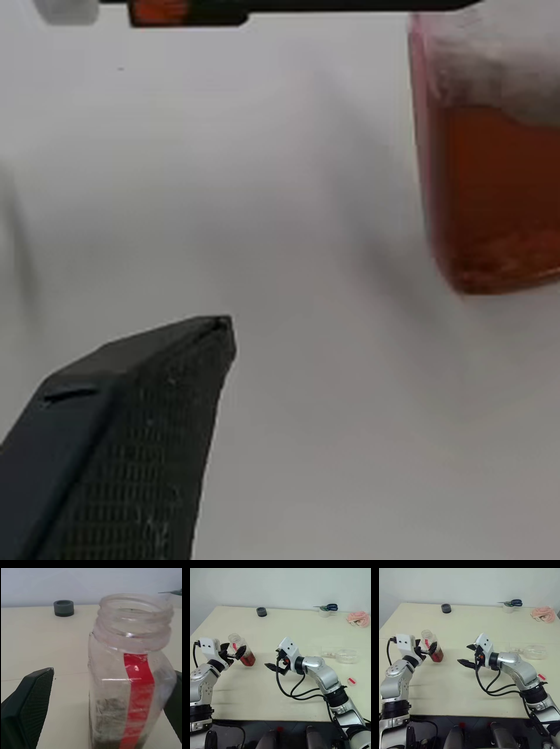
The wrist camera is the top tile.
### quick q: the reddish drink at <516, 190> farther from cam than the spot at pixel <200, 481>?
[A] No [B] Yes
B

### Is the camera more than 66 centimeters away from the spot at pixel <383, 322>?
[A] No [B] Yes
A

